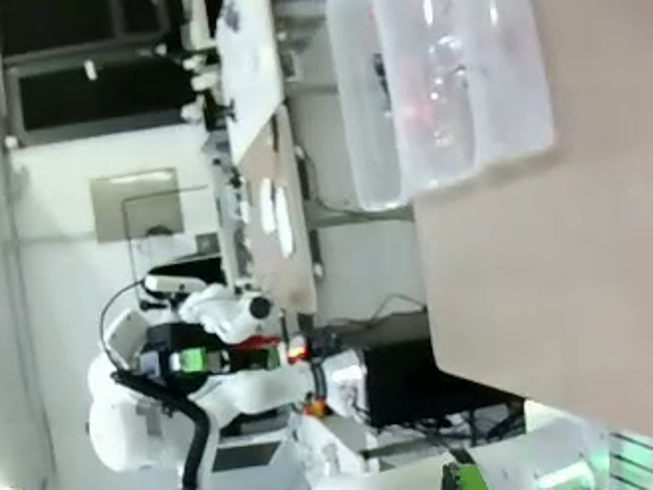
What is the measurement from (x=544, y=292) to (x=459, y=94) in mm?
285

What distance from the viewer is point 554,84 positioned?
2.324 feet

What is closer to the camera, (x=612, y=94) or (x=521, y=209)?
(x=612, y=94)

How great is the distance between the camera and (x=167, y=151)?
4.77 m

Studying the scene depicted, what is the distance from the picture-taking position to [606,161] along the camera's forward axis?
64.2cm

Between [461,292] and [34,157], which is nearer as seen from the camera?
[461,292]

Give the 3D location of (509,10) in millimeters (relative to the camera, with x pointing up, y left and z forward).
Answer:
(263, -209, 767)

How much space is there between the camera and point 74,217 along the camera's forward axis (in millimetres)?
4670

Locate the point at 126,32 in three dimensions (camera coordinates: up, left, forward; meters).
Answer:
(1.451, 1.301, 4.576)

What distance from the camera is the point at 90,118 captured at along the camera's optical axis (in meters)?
4.61

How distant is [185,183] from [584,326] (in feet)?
14.17

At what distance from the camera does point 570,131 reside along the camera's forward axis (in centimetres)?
69.4

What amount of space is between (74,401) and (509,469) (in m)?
4.43

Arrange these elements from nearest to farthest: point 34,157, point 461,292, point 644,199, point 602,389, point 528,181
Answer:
point 644,199
point 602,389
point 528,181
point 461,292
point 34,157

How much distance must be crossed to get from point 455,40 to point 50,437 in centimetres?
472.1

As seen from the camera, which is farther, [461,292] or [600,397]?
[461,292]

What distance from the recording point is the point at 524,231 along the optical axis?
81.5 centimetres

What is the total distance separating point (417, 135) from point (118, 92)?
13.157ft

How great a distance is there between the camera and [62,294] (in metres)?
4.72

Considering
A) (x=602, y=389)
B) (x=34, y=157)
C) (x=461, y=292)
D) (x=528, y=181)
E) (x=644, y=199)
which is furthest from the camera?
(x=34, y=157)

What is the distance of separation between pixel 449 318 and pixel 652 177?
526 millimetres

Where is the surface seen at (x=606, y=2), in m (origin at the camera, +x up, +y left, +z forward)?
(0.220, -0.256, 0.595)

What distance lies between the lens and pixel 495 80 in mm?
829
